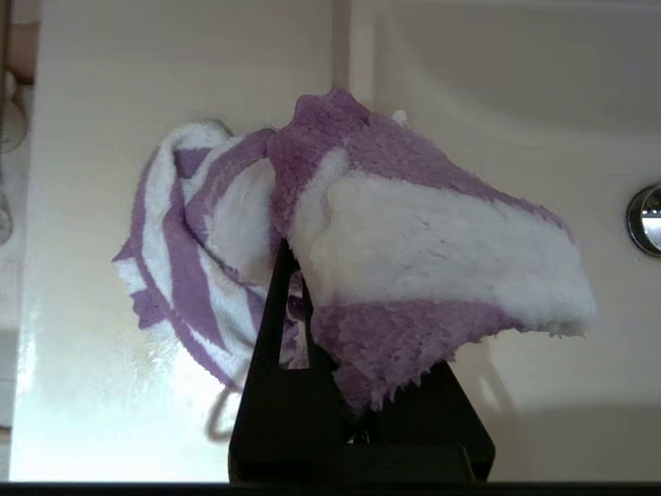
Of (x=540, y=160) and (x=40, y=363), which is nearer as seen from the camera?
(x=40, y=363)

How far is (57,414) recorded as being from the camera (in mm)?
284

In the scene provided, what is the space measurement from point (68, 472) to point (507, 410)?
334 mm

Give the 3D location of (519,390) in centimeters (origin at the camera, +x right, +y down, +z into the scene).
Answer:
(15.3, 11.6, 37.7)

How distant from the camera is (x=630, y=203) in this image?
1.330 feet

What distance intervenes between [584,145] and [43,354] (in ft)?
1.51

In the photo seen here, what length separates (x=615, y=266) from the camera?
1.306ft

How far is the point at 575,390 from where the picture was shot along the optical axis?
38.2cm

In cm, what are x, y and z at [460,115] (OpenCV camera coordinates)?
(10.6, -11.0, 38.1)

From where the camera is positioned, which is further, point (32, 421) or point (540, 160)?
point (540, 160)

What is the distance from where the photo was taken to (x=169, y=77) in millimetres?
325

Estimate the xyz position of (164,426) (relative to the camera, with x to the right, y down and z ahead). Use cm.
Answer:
(-11.3, 12.1, 29.1)

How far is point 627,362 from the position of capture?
38.9 cm

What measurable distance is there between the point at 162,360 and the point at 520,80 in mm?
337

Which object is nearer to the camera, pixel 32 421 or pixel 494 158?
pixel 32 421

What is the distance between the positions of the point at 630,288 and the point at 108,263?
1.372 ft

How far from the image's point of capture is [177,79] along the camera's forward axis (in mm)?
326

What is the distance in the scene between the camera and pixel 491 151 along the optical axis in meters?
0.39

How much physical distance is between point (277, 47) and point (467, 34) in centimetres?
13.6

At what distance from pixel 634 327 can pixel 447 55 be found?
0.892ft

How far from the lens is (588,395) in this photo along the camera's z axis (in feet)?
1.26
